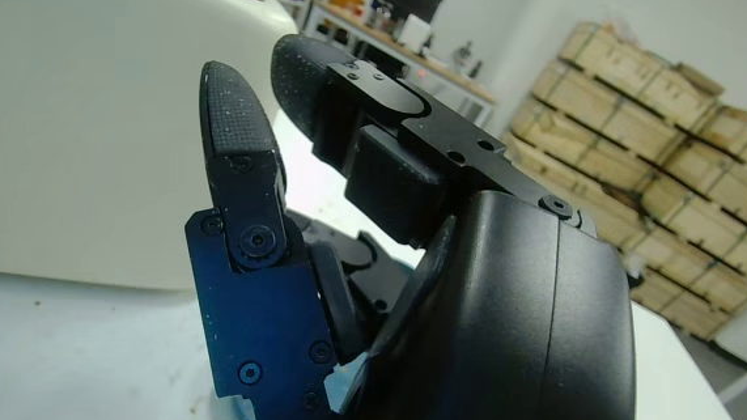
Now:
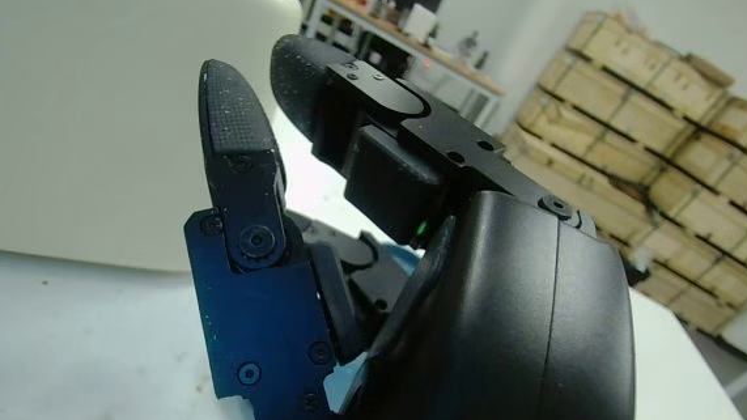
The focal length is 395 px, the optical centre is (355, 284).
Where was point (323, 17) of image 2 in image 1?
[319, 27]
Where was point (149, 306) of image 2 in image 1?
[143, 326]
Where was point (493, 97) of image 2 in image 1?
[487, 106]
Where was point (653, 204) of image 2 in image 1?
[646, 211]
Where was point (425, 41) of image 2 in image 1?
[420, 51]
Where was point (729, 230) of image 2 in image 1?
[721, 237]
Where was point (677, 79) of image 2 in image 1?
[667, 88]
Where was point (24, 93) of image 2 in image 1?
[16, 115]
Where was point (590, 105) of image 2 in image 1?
[582, 113]
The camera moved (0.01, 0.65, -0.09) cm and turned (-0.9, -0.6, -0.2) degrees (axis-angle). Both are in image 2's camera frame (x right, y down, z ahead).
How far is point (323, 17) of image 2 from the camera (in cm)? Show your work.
In image 1: (319, 27)
Lens distortion: small
With the camera's turn undone = (319, 27) rotated by (0.9, 0.6, 0.2) degrees = (324, 18)
Disparity in x = 324 - 323 = 1 px, too small to triangulate
Estimated depth ≈ 268.6 cm
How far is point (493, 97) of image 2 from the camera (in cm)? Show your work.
In image 1: (487, 106)
Lens distortion: small
With the camera's turn undone = (487, 106) rotated by (0.9, 0.6, 0.2) degrees = (493, 98)
Disparity in y = 98 - 97 = 1 px, too small to triangulate
Estimated depth ≈ 246.2 cm
